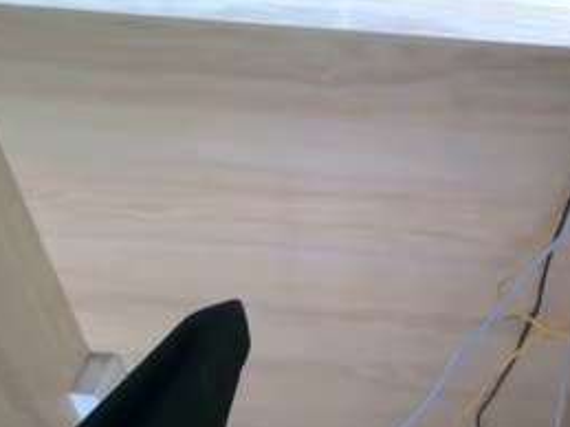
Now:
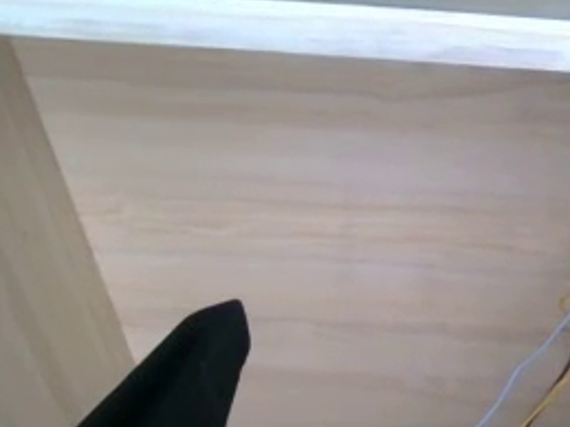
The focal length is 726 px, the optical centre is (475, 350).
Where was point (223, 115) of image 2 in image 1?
[160, 99]
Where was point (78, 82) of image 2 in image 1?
[15, 64]
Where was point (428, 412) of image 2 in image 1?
[379, 400]
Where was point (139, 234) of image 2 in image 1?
[84, 217]
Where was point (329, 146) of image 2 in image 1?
[266, 131]
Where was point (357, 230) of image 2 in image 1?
[299, 215]
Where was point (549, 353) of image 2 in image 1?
[495, 341]
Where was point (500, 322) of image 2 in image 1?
[446, 310]
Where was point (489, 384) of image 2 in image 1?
[438, 372]
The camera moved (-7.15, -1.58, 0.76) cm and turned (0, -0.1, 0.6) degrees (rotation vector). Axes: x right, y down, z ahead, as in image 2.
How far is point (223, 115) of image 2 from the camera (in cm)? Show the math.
In image 1: (160, 99)
Lens distortion: small
Without the rotation = (160, 99) rotated by (0, 0.1, -0.6) degrees = (159, 102)
Shift in x = 159 - 223 = -64 px
Pixels from centre = 159 - 475 = -316 px
Depth = (focal length * move right - pixels from centre * move ahead) / shift = (726 * (-7.15) - (-316) * 0.76) / (-64) = (-5190.9 - (-240.16)) / (-64) = -4950.74 / (-64) = 77.4 cm
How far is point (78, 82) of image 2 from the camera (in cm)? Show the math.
In image 1: (15, 64)
Lens distortion: too large to triangulate
Depth: about 74.5 cm
